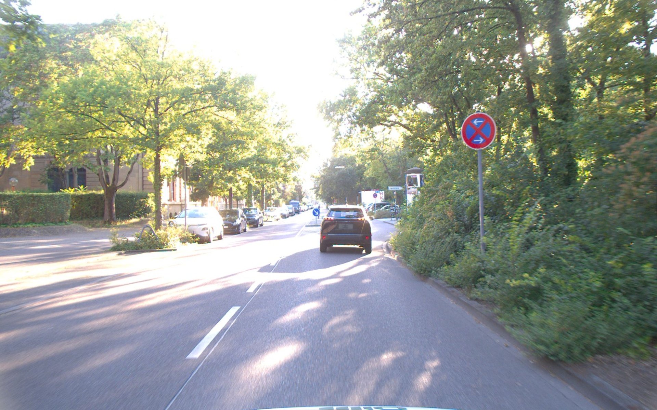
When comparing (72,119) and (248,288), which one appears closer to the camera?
(248,288)

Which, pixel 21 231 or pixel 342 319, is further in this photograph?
pixel 21 231

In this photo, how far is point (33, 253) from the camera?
18632 millimetres

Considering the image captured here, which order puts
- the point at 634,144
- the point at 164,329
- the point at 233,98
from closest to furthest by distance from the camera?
the point at 634,144 → the point at 164,329 → the point at 233,98

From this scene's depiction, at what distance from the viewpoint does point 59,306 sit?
8819 mm

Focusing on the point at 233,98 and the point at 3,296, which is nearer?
the point at 3,296

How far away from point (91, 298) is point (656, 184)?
8695mm

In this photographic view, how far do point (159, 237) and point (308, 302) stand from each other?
43.6 ft

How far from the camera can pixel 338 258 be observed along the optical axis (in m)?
16.4

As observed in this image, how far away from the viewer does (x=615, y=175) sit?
6774mm

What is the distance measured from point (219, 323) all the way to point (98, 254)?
1211 cm

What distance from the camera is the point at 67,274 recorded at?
1299 centimetres

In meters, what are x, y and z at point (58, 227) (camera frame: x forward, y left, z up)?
(30.59, 15.26, -1.35)

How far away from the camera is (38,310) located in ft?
27.8

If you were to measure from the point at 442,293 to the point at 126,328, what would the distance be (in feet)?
17.6

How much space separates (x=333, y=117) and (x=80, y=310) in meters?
22.6

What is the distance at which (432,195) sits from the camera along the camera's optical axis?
16.0 meters

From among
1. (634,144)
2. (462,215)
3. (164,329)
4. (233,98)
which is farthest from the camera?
(233,98)

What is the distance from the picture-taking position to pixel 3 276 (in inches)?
477

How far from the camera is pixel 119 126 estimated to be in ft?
77.1

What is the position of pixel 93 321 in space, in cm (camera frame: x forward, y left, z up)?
(751, 326, -155)

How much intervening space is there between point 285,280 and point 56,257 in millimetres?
9322

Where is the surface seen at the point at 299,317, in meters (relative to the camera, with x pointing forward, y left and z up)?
(7.57, 0.47, -1.52)
